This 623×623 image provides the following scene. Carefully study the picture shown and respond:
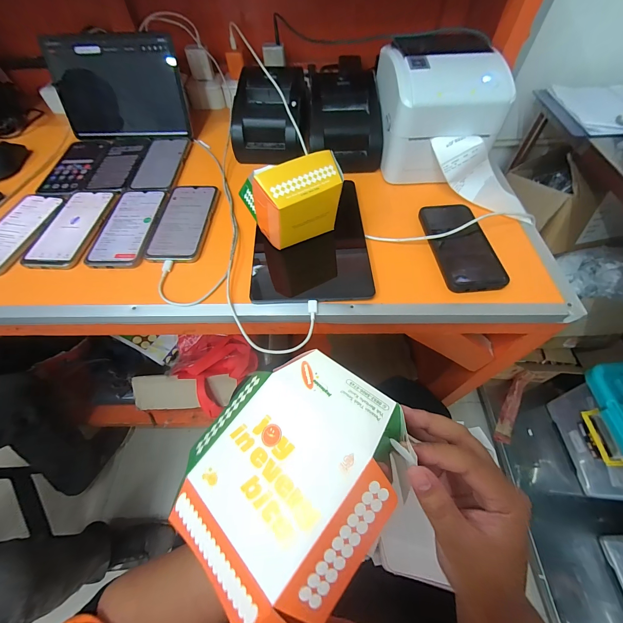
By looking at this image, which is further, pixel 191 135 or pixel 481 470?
pixel 191 135

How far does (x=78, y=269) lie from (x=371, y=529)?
0.494 metres

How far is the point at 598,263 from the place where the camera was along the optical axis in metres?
0.778

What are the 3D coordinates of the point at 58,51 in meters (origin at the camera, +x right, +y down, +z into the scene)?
(-0.477, -0.491, 0.553)

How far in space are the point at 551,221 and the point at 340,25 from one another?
726mm

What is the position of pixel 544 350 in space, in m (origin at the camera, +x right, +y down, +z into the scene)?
(0.747, 0.126, 0.942)

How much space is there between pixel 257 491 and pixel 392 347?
0.841 metres

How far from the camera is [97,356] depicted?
95.4 centimetres

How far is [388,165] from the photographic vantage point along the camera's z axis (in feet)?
1.660

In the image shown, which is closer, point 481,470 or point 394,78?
point 481,470

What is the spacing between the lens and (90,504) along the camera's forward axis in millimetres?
990

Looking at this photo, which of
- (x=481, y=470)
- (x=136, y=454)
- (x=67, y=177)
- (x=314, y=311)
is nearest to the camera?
(x=481, y=470)

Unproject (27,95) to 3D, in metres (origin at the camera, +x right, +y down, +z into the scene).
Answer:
(-0.729, -0.555, 0.753)

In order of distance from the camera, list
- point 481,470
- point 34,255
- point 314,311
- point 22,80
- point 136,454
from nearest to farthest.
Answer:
point 481,470
point 314,311
point 34,255
point 22,80
point 136,454

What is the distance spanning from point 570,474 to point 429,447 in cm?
110.4

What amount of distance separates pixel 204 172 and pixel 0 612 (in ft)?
2.753

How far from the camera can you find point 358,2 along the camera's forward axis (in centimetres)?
69.5

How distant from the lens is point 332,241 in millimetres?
466

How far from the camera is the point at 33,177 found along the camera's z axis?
1.881 ft

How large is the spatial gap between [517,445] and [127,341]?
1469mm

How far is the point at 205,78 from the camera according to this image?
2.228ft

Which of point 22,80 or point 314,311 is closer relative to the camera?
point 314,311

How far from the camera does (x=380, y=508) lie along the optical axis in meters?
0.202
